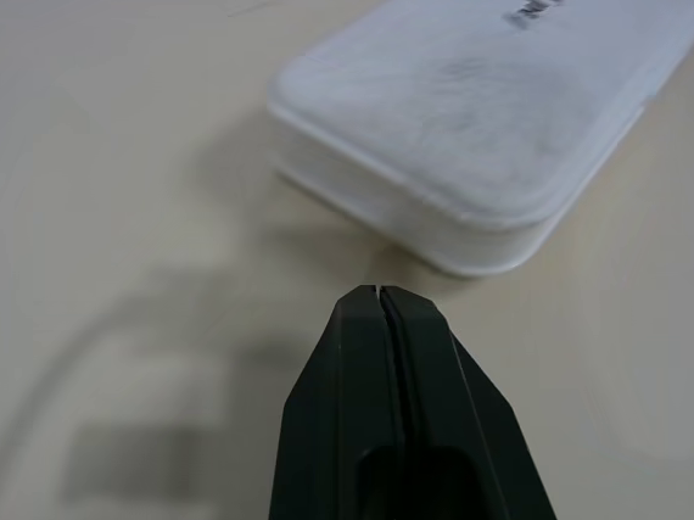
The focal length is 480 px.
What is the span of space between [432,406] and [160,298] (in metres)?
0.091

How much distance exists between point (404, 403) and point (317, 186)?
83 millimetres

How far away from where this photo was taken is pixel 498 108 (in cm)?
11.3

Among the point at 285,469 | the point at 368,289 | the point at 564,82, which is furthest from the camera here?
the point at 564,82

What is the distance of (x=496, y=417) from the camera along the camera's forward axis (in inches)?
2.45

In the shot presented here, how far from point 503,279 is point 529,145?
0.113ft

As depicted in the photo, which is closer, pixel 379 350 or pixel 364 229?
pixel 379 350

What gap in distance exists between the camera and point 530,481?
5.7 cm

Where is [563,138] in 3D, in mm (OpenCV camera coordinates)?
(50, -28, 112)

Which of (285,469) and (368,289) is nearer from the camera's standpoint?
(285,469)

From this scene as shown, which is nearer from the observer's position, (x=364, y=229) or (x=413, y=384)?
(x=413, y=384)

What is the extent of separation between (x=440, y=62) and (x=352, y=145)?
0.120 ft

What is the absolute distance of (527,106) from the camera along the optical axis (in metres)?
0.114

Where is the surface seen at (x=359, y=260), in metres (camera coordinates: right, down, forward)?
(0.003, 0.000, 0.131)

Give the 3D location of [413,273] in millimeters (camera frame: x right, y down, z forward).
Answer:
(17, 4, 126)

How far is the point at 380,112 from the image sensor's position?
111 mm

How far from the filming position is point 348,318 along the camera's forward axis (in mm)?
76

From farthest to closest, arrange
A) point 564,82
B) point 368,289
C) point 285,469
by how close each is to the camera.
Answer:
point 564,82 > point 368,289 > point 285,469

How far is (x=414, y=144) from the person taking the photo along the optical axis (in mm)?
108

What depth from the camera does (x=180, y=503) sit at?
9.9cm

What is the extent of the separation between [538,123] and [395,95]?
3.4 cm

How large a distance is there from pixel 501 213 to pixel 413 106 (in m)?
0.033

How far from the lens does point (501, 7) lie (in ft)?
0.460
